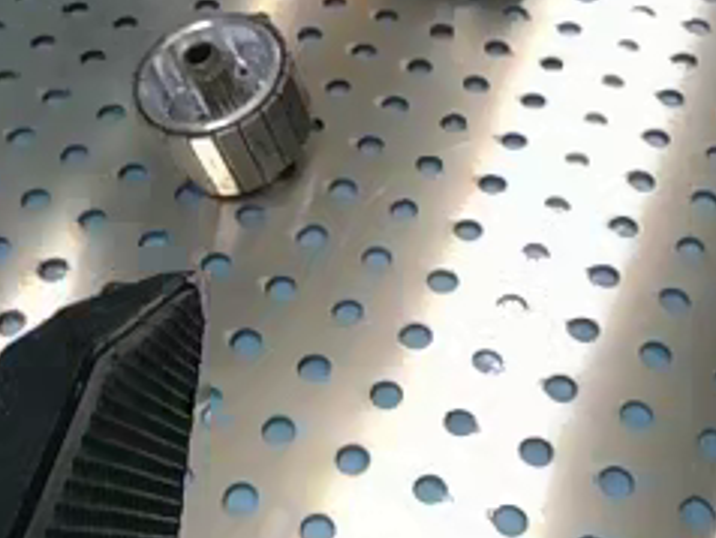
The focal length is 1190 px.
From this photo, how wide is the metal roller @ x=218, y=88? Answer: About 0.030 metres.
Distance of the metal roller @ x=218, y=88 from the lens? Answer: It's 0.254 metres away.
